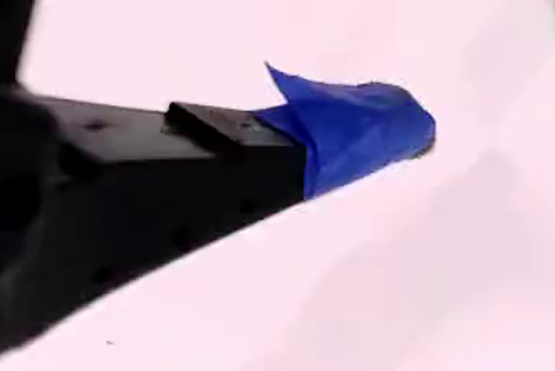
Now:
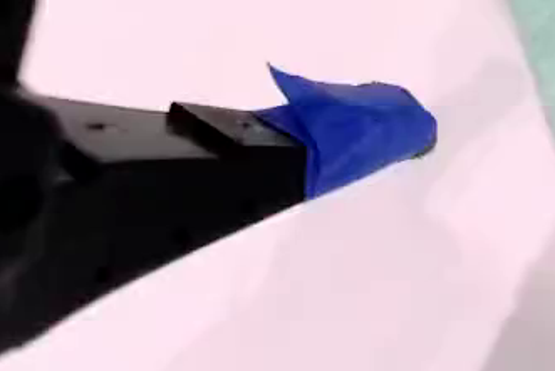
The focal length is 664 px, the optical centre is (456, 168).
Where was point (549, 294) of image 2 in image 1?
out of view
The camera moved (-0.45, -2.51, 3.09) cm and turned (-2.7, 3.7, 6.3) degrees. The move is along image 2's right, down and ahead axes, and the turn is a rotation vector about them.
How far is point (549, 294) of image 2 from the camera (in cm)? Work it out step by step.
Same point in image 1: out of view, so can't triangulate
Depth ≈ 14.1 cm
